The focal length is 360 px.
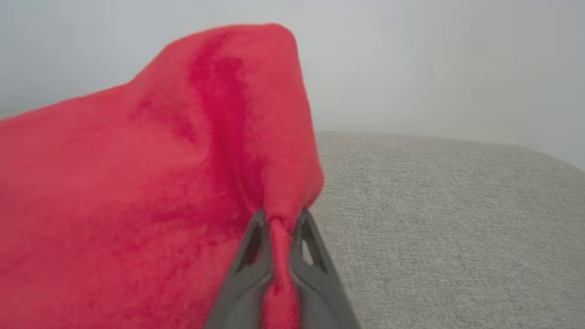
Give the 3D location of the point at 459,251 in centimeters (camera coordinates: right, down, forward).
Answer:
(9.1, 4.7, 19.1)

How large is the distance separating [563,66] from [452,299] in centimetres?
36.4

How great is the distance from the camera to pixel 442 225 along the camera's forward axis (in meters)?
0.208

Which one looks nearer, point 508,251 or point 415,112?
point 508,251

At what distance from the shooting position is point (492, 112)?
1.427 feet

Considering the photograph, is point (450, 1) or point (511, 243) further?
point (450, 1)

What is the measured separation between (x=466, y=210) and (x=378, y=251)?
7.6 centimetres

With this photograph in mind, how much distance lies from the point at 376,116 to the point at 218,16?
0.204m

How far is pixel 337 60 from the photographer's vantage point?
15.95 inches

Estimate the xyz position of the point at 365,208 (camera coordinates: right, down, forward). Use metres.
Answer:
(0.043, 0.026, 0.211)

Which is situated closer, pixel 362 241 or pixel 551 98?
pixel 362 241

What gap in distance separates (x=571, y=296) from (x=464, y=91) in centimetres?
29.3

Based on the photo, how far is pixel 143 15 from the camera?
38.3 cm

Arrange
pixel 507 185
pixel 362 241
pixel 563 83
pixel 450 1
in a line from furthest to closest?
pixel 563 83, pixel 450 1, pixel 507 185, pixel 362 241

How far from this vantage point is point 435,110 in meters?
0.436

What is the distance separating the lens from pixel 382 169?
24.8 cm

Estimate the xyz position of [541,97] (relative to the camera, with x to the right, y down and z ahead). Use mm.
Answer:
(286, -76, 423)

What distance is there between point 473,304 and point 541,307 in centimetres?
3.7

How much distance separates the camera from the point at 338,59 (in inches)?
15.91

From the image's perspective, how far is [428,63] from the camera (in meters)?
0.405

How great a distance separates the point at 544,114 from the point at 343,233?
14.90 inches

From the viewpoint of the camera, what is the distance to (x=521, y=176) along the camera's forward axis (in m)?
0.270

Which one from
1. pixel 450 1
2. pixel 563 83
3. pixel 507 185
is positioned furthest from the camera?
pixel 563 83
